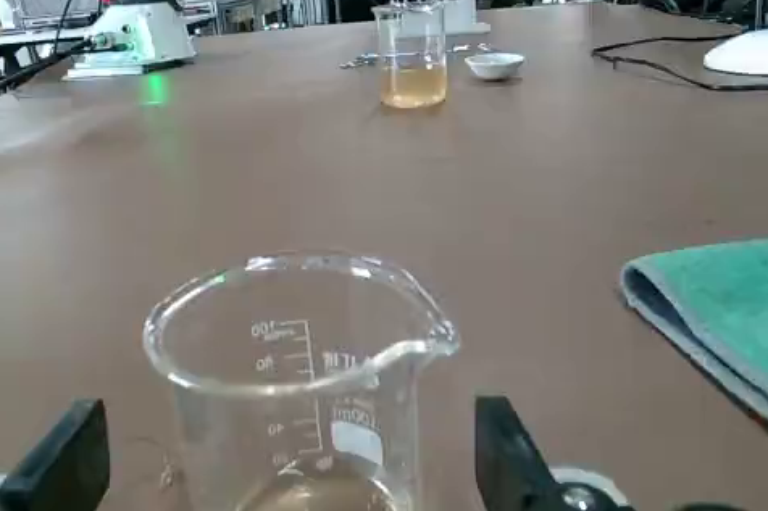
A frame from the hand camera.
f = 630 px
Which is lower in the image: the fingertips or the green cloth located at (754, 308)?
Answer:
The fingertips.
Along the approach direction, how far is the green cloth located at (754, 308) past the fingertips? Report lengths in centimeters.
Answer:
Approx. 6.8 centimetres.
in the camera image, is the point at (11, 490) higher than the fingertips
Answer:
No.
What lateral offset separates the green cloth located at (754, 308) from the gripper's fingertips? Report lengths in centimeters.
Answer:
Right by 16.0 centimetres.
